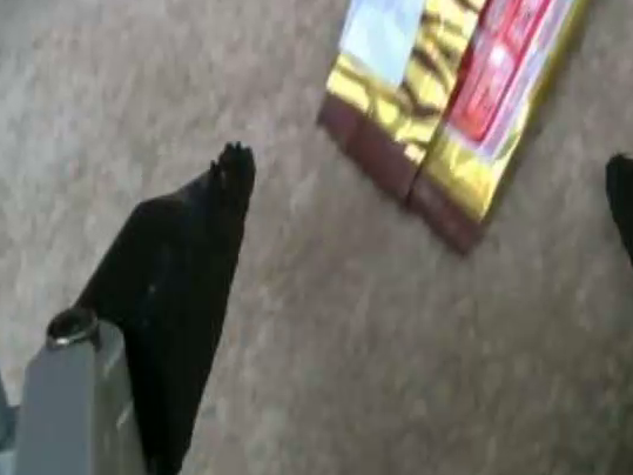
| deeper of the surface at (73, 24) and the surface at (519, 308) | surface at (73, 24) |
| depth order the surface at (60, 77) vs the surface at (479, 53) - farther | surface at (60, 77) |
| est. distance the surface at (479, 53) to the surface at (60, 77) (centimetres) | 14.2 |
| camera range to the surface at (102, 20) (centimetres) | 19.9 |
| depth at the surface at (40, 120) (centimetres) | 19.6 |
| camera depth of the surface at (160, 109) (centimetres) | 17.7 |
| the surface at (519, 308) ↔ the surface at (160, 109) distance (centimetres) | 11.4 |
